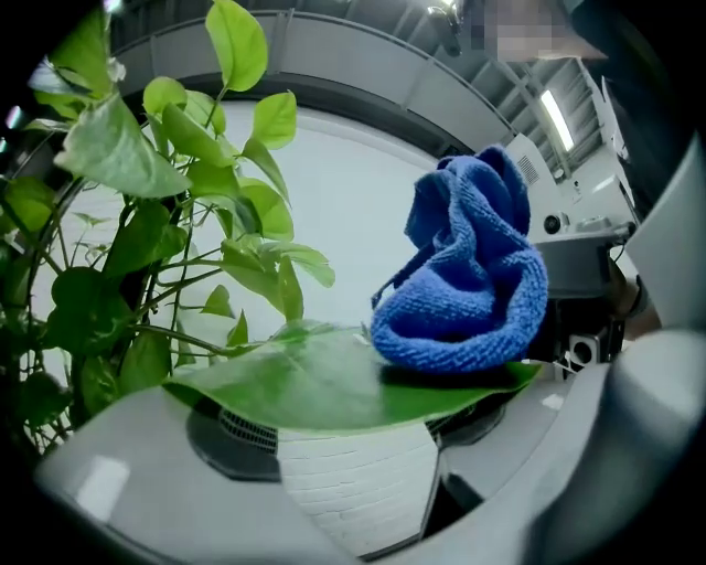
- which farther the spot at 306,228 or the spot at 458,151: The spot at 458,151.
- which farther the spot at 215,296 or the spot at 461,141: The spot at 461,141.
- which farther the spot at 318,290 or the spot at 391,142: The spot at 391,142.
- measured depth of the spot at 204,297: 41.6 cm.
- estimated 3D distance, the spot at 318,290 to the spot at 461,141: 229.5 cm.
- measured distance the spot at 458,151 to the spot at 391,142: 136.0 cm.
